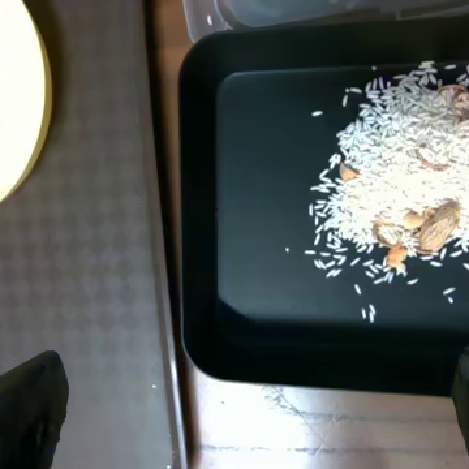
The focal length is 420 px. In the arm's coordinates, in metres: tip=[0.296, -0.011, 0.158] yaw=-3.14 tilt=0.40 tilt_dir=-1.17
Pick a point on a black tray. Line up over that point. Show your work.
Black tray: pixel (274, 327)
Where the gripper would land: (297, 274)
Offset right in the picture ≈ -0.014 m
Offset up in the picture ≈ -0.034 m
Picture right, in the arm's axes = (cos(yaw), sin(yaw)) = (cos(-3.14), sin(-3.14)) = (-1.000, -0.002)
Picture up, in the arm's axes = (-sin(yaw), cos(yaw)) = (0.002, -1.000)
Move = offset right × picture right + offset up × picture up = -0.014 × (-1.000, -0.002) + (-0.034) × (0.002, -1.000) = (0.014, 0.034) m
New position = tip + move = (0.296, -0.011) + (0.014, 0.034) = (0.310, 0.023) m
Length of the move = √(0.014² + 0.034²) = 0.037 m
Already lined up (within 0.02 m)? 0.037 ≥ 0.02, so no
